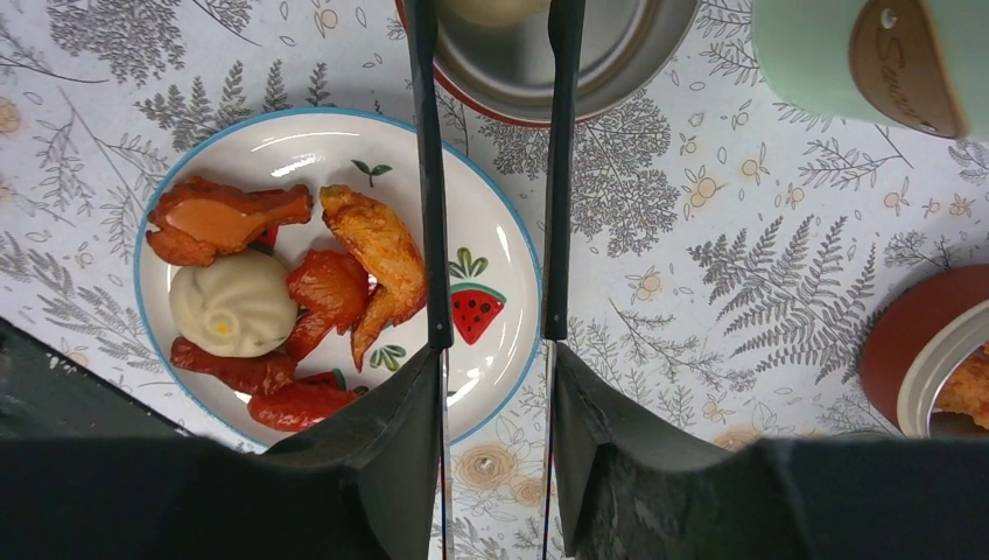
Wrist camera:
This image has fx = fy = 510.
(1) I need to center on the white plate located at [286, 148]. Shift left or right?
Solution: Left
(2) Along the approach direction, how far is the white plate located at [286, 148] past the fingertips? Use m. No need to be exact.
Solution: 0.12 m
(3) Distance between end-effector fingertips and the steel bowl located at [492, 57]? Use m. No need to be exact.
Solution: 0.14 m
